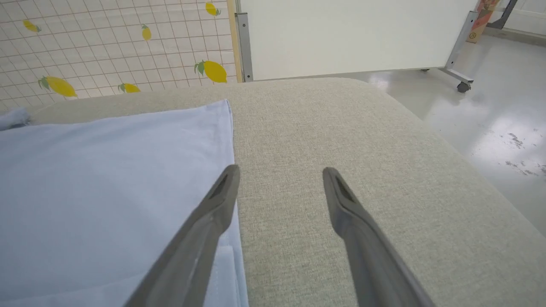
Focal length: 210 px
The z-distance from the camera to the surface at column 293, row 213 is 18.2 centimeters.
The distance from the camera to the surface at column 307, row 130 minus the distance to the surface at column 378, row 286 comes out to 21.1 centimeters.
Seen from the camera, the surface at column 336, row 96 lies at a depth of 34.8 centimeters.
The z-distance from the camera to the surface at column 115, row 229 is 16.6 centimeters.
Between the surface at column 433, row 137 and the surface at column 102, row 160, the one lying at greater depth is the surface at column 433, row 137.
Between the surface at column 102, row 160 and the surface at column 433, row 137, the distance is 39.2 centimeters.
